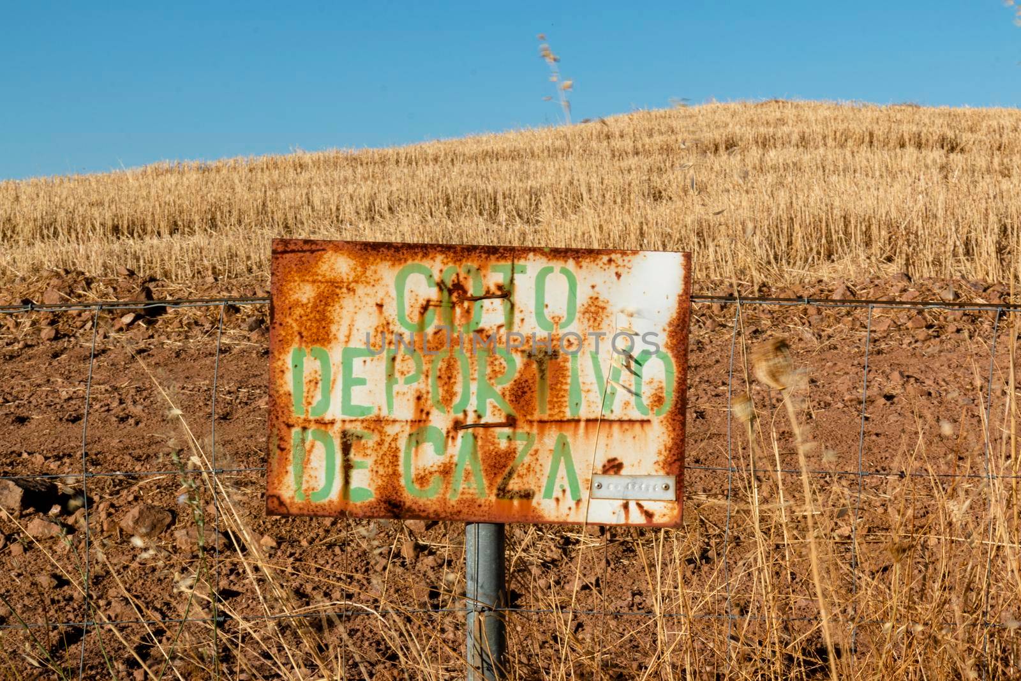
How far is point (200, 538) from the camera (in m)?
3.410
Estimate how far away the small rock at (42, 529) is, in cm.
343.0
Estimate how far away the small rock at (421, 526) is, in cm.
355.5
